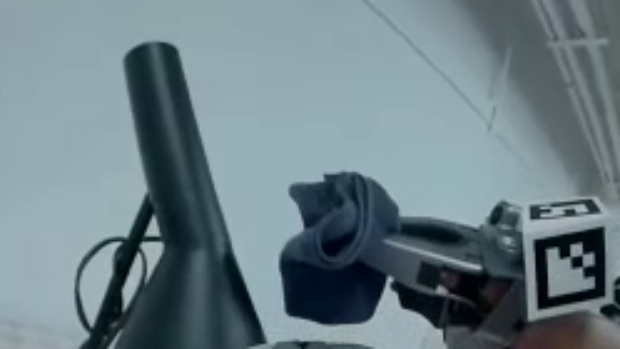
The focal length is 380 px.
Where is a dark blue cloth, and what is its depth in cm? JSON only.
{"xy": [347, 213], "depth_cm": 27.8}
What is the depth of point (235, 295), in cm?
23.0
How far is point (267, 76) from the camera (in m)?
1.222
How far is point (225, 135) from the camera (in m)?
1.128
